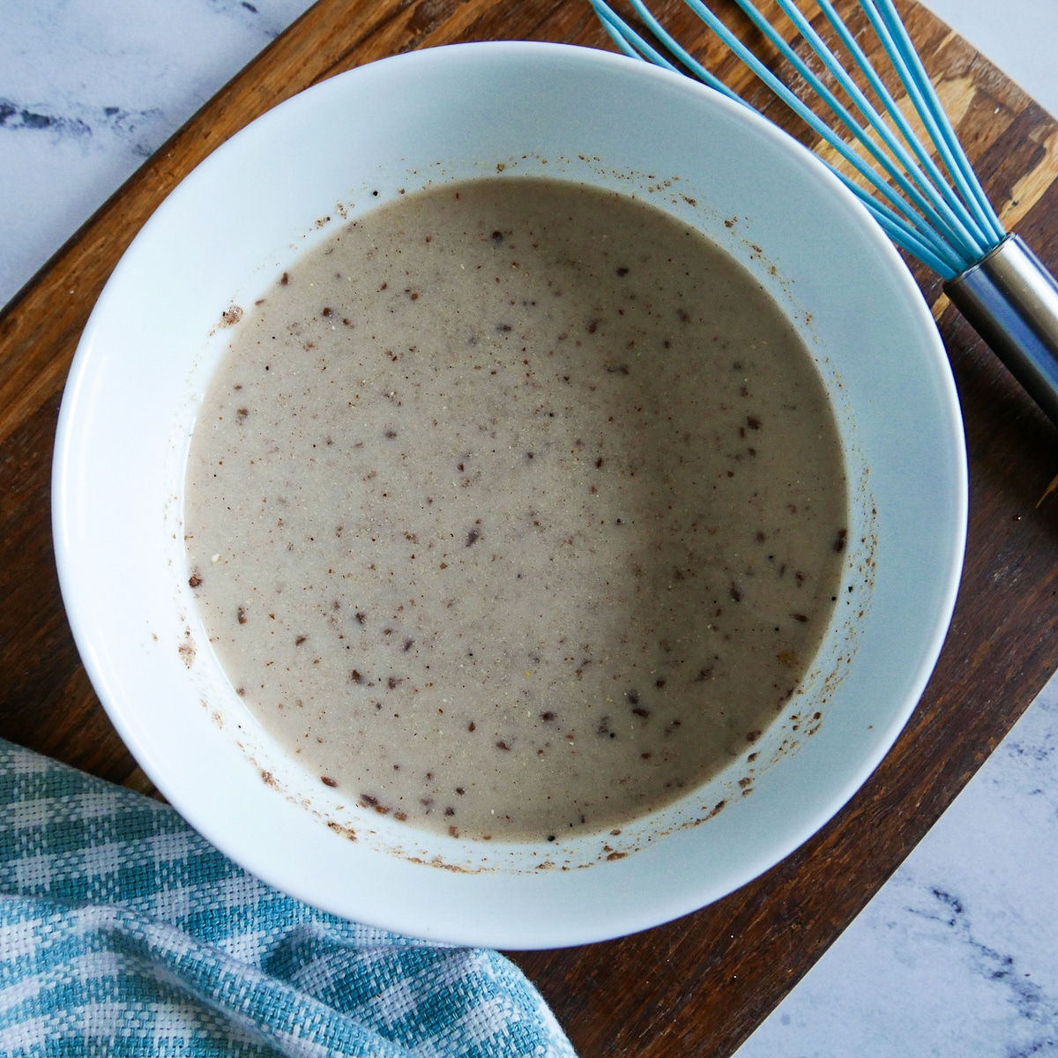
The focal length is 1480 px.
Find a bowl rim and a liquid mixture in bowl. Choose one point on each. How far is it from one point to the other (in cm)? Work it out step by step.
Bowl rim: at (656, 911), depth ~ 35.9 cm
Liquid mixture in bowl: at (513, 507), depth ~ 39.3 cm
Offset across the image ~ 10.4 cm
Depth offset = 39.3 - 35.9 = 3.4 cm
Total distance = sqrt(offset across the image**2 + depth offset**2) = sqrt(10.4**2 + 3.4**2) = 10.9 cm
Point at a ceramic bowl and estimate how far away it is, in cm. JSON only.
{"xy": [359, 175], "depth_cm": 39.4}
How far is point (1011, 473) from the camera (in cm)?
39.2
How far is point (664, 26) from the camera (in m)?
0.390
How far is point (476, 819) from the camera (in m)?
0.401
